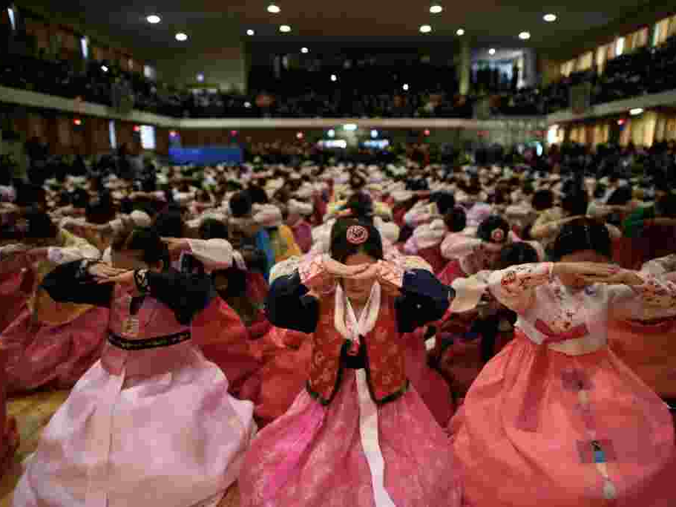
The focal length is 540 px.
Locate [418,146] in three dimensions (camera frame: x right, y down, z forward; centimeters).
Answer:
(381, -503, 2525)

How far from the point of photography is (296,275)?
2.09m

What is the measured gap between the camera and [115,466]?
2149 millimetres

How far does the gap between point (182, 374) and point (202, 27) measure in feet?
74.6

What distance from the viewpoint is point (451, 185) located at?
8745 millimetres

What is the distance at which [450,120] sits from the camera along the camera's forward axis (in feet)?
78.5

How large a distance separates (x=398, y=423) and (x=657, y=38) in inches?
737

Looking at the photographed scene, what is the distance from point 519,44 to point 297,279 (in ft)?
85.7

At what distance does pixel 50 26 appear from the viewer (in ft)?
59.1

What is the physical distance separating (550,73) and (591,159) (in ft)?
46.4

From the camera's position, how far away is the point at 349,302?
6.96 ft

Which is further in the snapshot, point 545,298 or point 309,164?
point 309,164

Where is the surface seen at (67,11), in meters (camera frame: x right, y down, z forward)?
(-9.31, -8.32, 18.64)

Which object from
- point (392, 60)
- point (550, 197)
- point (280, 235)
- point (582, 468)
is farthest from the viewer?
point (392, 60)

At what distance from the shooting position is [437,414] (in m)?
2.83

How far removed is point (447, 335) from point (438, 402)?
0.51 meters

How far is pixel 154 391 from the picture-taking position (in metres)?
2.33

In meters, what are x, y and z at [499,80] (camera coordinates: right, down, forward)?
(8.61, -9.24, 28.58)

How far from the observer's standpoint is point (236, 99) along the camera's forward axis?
24.4m

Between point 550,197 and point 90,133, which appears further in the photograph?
point 90,133

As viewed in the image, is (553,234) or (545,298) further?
(553,234)

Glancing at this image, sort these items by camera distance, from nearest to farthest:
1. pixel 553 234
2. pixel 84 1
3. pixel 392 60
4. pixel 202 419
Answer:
pixel 202 419, pixel 553 234, pixel 84 1, pixel 392 60

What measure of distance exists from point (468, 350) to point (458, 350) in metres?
0.06
